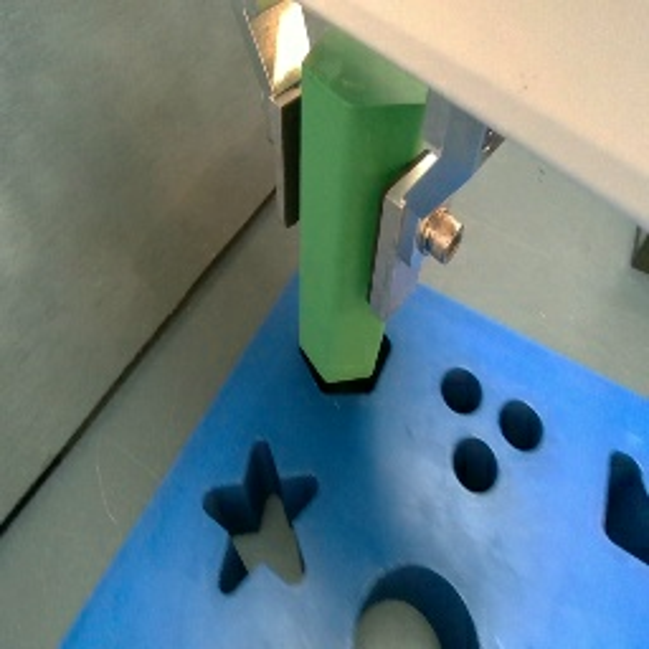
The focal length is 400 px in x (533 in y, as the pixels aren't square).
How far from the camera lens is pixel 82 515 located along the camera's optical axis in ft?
0.674

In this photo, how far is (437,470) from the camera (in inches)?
6.32

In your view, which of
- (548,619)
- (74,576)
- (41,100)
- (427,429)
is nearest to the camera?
(548,619)

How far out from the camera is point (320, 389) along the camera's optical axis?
182 millimetres

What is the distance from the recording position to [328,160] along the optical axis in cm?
12.3

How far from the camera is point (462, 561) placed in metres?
0.144

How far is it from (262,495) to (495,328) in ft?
0.424

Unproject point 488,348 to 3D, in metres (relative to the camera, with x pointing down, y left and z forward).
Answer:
(0.008, -0.081, 0.188)

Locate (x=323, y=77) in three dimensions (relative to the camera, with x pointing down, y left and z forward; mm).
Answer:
(-54, -2, 113)

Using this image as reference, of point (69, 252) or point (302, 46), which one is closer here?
point (302, 46)

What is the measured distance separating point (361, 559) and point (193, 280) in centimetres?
18.4

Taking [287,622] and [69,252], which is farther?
[69,252]

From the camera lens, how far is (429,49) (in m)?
0.069

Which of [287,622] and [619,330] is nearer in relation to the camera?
[287,622]

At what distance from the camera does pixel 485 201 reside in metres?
0.314

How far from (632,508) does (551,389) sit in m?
0.046

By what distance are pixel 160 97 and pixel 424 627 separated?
0.278 metres

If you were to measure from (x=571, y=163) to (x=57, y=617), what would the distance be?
0.772 feet

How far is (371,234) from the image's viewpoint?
5.43 inches

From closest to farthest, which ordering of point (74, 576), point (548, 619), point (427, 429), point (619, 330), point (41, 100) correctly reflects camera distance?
point (548, 619) → point (427, 429) → point (74, 576) → point (41, 100) → point (619, 330)

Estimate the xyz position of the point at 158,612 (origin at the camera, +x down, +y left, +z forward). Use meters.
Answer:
(0.076, 0.056, 0.139)

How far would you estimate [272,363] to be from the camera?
7.40 inches

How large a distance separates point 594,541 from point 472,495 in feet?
0.145
